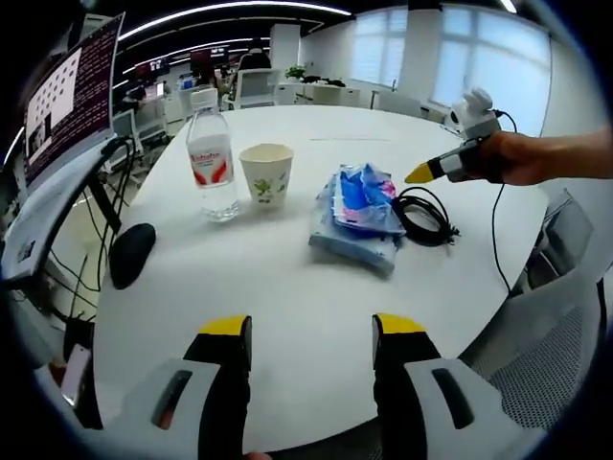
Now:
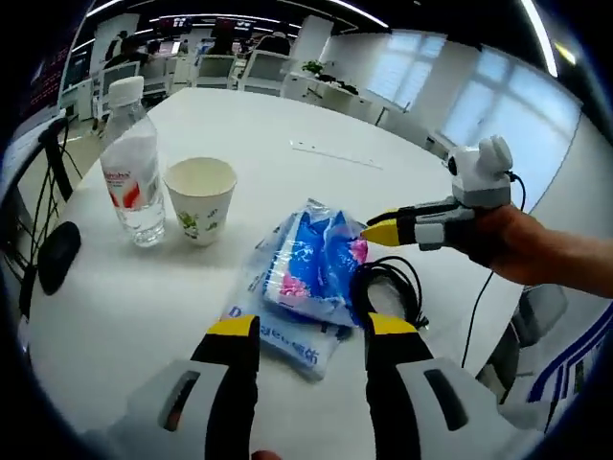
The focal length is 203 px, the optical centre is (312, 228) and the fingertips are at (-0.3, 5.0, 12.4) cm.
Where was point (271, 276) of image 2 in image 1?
[334, 211]
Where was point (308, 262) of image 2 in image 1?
[356, 199]
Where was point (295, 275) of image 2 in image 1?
[350, 208]
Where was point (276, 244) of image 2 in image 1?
[329, 194]
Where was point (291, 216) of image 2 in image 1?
[333, 176]
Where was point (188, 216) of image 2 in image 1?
[264, 181]
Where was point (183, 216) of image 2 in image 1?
[259, 183]
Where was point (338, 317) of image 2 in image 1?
[391, 226]
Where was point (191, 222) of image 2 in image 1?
[266, 187]
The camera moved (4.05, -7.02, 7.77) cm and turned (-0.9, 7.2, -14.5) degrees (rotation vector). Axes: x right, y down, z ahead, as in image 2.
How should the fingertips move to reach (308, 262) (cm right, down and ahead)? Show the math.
Match in image 1: (356, 199)
Lens distortion: small
Without the rotation = (356, 199) rotated by (0.9, -7.2, 14.5) degrees = (336, 205)
Parallax in y = 205 - 262 = -57 px
Pixels from centre = 205 - 228 = -23 px
Depth = (focal length * move down - pixels from centre * move ahead) / parallax = (203 * (-7.02) - (-23) * 7.77) / (-57) = (-1425.06 - (-178.71)) / (-57) = -1246.35 / (-57) = 21.9 cm
Right of the camera = (x - centre x) * depth / focal length = (308 - 312) * 21.9 / 203 = -0.4 cm
Down from the camera = (y - centre y) * depth / focal length = (262 - 228) * 21.9 / 203 = 3.7 cm
Offset = (right, down, depth) - fingertips = (-0.4, 3.7, 21.9) - (-0.3, 5.0, 12.4) = (-0.1, -1.3, 9.5) cm
Is that point where the fingertips would close? no
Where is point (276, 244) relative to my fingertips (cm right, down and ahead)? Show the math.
Match in image 1: (329, 194)
Lens distortion: small
Without the rotation = (329, 194) rotated by (0.9, -7.2, 14.5) degrees = (312, 193)
Parallax in y = 193 - 244 = -51 px
Pixels from centre = 193 - 228 = -35 px
Depth = (focal length * move down - pixels from centre * move ahead) / parallax = (203 * (-7.02) - (-35) * 7.77) / (-51) = (-1425.06 - (-271.95)) / (-51) = -1153.11 / (-51) = 22.6 cm
Right of the camera = (x - centre x) * depth / focal length = (276 - 312) * 22.6 / 203 = -4.0 cm
Down from the camera = (y - centre y) * depth / focal length = (244 - 228) * 22.6 / 203 = 1.8 cm
Offset = (right, down, depth) - fingertips = (-4.0, 1.8, 22.6) - (-0.3, 5.0, 12.4) = (-3.7, -3.2, 10.2) cm
Is that point where the fingertips would close? no
